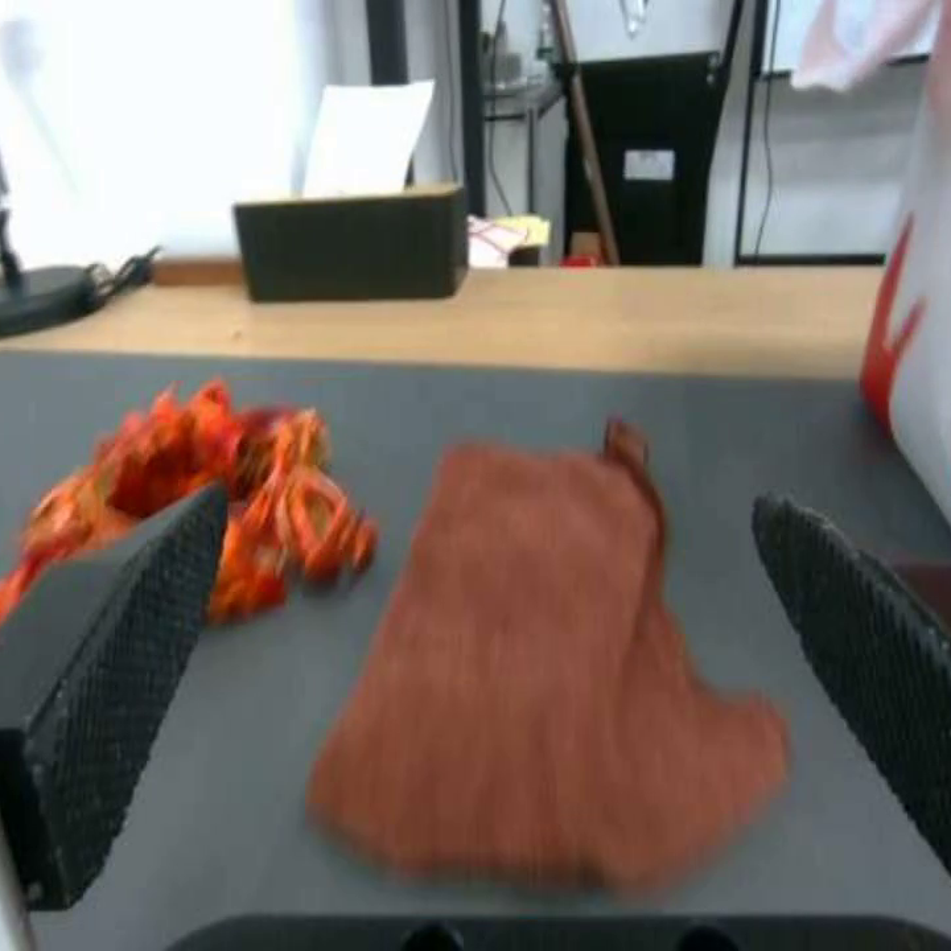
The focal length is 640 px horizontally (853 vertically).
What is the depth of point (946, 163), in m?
0.259
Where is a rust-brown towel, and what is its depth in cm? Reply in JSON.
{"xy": [544, 659], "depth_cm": 21.9}
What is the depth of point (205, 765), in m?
0.236
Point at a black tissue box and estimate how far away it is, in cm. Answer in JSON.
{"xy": [349, 243], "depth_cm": 66.8}
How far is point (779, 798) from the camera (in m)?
0.210
